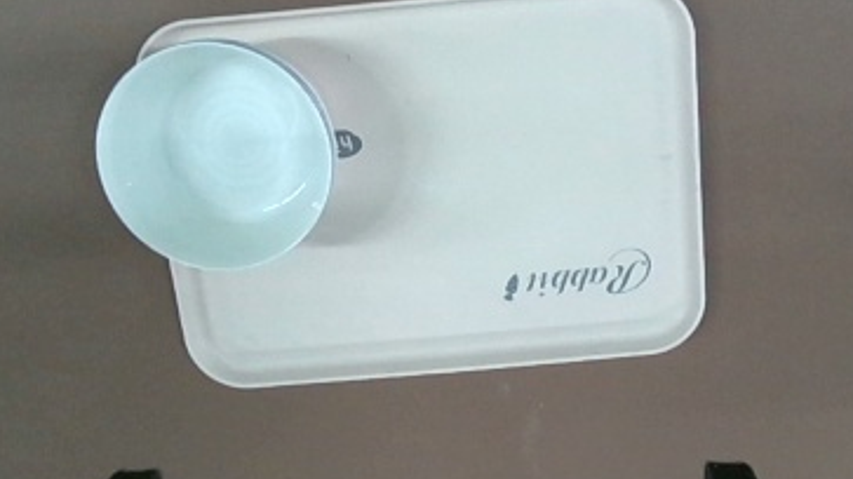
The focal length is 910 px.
Is the white cup more than 8 in in width? Reply YES or NO. Answer: NO
Q: distance between the tray at (513, 156) and the white cup at (215, 156)? Answer: I'd say 6.5 in.
